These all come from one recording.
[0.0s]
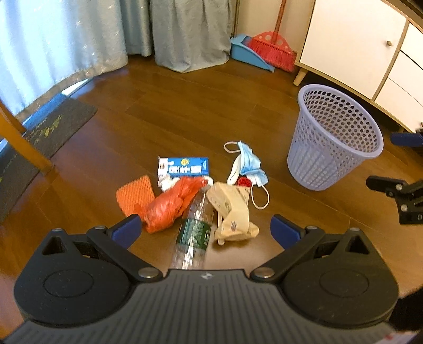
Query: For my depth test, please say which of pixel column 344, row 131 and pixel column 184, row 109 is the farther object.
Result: For pixel column 344, row 131 versus pixel column 184, row 109, the deeper object is pixel column 184, row 109.
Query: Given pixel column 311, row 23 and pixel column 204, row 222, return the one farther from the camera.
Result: In terms of distance to the camera, between pixel column 311, row 23 and pixel column 204, row 222 the larger belongs to pixel column 311, row 23.
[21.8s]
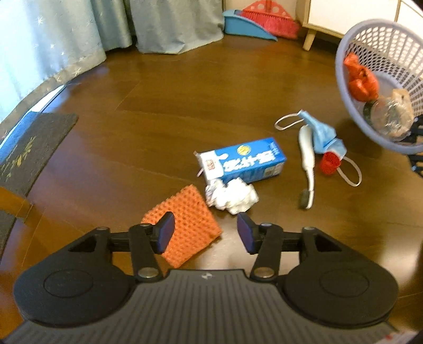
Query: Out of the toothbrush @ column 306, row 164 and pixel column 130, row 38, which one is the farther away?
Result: For the toothbrush @ column 306, row 164 versus pixel column 130, row 38, the deeper object is pixel column 130, row 38.
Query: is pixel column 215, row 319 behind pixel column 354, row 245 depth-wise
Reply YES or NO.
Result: NO
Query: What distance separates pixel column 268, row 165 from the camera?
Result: Pixel column 268, row 165 appears at a camera distance of 27.4 centimeters.
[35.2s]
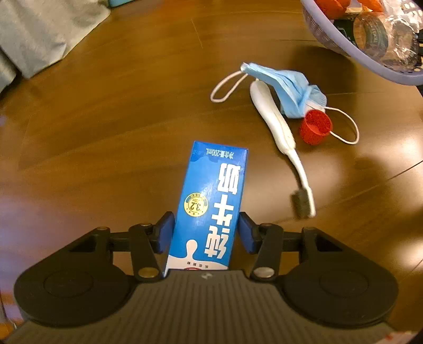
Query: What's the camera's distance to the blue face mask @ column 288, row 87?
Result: The depth at the blue face mask @ column 288, row 87 is 17.4 centimeters.
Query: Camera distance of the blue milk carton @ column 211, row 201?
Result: The distance from the camera to the blue milk carton @ column 211, row 201 is 14.1 centimeters.
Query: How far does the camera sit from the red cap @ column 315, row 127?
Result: By my estimate, the red cap @ column 315, row 127 is 19.7 centimeters from the camera.
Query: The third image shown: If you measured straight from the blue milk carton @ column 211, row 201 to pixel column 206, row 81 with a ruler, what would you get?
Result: The blue milk carton @ column 211, row 201 and pixel column 206, row 81 sit about 17.7 centimeters from each other.
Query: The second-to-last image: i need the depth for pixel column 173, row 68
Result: The picture puts pixel column 173, row 68 at a depth of 53.7 centimeters.
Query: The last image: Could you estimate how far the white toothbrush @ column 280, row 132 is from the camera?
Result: The range from the camera to the white toothbrush @ column 280, row 132 is 19.4 centimeters.
